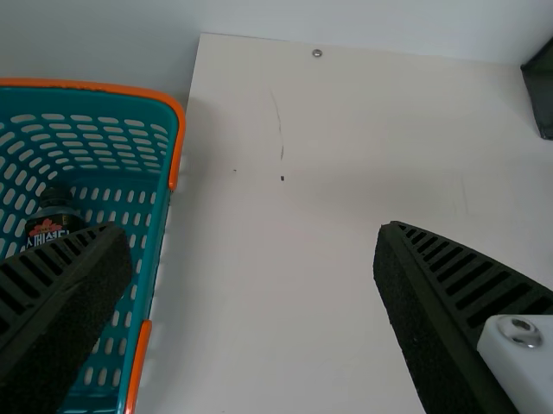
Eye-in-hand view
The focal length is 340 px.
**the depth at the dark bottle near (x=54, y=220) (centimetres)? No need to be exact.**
44 centimetres.

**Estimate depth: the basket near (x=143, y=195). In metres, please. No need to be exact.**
0.53 metres.

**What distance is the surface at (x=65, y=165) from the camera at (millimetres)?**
506 millimetres.

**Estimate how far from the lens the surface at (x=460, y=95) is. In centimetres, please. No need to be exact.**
48 centimetres.

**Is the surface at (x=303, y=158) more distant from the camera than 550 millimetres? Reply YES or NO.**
NO.

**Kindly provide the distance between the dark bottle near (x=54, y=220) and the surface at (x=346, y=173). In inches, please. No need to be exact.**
15 inches.

